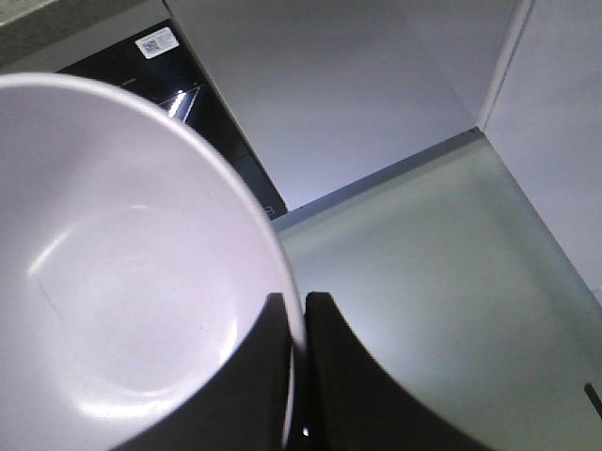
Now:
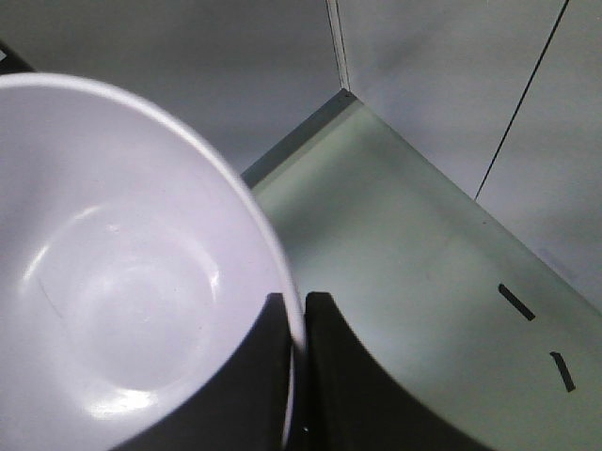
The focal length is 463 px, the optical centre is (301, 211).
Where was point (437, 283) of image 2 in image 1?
[515, 362]
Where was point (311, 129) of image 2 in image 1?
[425, 157]
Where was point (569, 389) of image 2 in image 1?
out of view
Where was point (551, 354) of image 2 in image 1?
out of view
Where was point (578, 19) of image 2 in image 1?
out of view
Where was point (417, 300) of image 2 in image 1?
[487, 373]
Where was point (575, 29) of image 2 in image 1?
out of view
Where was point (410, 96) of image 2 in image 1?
[561, 167]
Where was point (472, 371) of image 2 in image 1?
out of view
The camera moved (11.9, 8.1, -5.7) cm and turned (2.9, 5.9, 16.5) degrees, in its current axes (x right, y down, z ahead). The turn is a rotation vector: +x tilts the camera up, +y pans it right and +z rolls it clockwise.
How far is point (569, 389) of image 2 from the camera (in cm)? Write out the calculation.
In image 1: out of view, so can't triangulate
Depth by eye ≈ 98.9 cm
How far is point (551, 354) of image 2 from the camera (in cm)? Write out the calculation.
In image 1: out of view, so can't triangulate
Depth by eye ≈ 102.0 cm
